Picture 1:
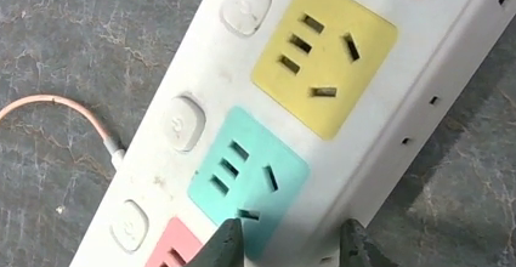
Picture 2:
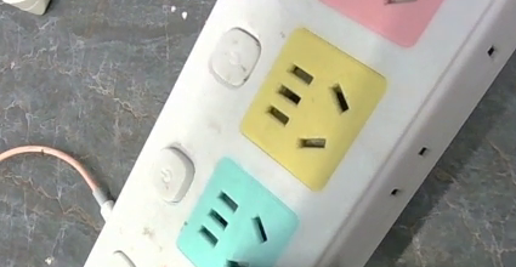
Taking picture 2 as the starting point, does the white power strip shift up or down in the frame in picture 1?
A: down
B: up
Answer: B: up
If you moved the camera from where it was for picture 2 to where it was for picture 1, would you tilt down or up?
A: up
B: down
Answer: B: down
